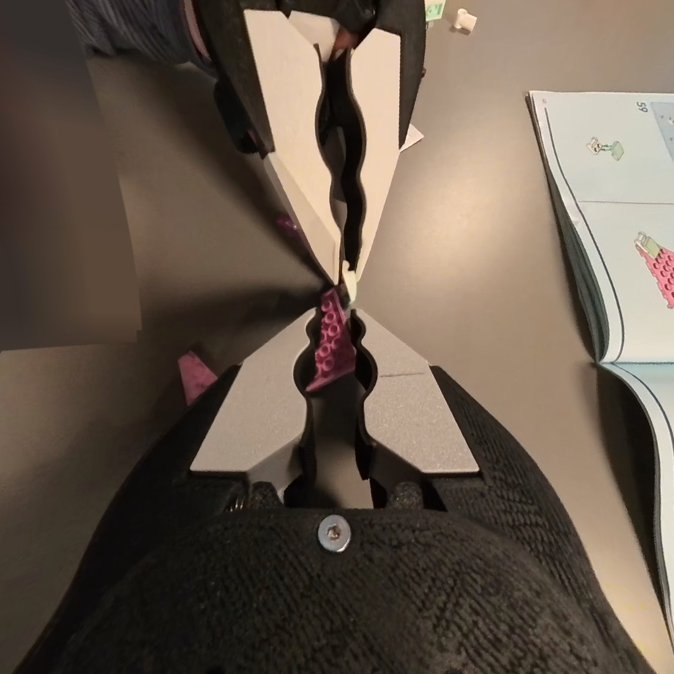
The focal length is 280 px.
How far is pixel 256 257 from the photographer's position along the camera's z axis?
0.166 metres

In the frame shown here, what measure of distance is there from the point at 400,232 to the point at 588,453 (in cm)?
14.9

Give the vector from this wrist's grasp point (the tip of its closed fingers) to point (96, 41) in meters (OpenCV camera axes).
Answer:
(-0.168, -0.193, 0.045)

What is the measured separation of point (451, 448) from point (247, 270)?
0.460 ft

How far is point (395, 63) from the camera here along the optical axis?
11.9 cm

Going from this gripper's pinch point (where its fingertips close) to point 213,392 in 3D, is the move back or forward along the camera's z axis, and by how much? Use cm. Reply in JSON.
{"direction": "back", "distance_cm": 6.8}

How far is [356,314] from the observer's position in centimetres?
12.7

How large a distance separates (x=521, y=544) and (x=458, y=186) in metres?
0.191

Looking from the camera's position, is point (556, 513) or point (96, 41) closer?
point (556, 513)

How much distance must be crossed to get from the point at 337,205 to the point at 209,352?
0.116 meters

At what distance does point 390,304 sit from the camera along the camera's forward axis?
15.8 centimetres

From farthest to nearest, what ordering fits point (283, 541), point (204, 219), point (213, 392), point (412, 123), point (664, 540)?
point (412, 123), point (204, 219), point (664, 540), point (213, 392), point (283, 541)

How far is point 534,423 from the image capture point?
140 mm

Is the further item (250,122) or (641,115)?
(641,115)

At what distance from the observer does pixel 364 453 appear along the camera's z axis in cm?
7.5

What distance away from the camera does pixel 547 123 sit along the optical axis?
193 millimetres

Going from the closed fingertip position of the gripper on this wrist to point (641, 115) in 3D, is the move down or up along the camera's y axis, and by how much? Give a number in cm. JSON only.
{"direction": "up", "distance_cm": 14.0}

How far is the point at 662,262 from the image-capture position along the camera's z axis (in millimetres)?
154

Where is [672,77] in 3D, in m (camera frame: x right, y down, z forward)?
(0.248, -0.192, 0.209)

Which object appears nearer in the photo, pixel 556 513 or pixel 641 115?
pixel 556 513

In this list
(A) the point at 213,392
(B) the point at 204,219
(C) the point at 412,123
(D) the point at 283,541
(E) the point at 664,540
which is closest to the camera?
(D) the point at 283,541

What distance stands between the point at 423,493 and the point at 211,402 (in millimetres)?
61

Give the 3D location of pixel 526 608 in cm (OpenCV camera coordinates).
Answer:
(2.8, 4.0, 4.2)

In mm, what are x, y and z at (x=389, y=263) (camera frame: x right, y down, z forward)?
(31, -43, 165)

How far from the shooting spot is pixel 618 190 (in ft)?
0.575

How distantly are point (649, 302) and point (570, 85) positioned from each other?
17.7cm

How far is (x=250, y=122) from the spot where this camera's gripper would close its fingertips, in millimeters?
88
